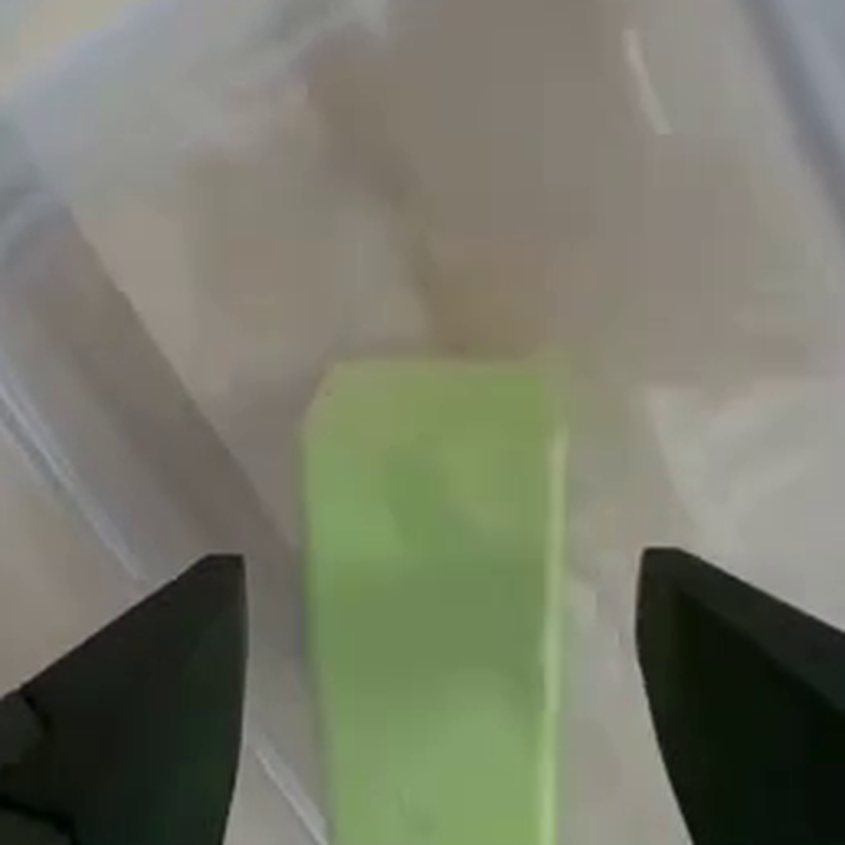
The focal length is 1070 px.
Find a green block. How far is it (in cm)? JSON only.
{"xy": [430, 623], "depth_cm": 12.7}
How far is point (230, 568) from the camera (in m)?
0.100
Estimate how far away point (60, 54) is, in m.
0.141
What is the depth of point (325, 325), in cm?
15.1
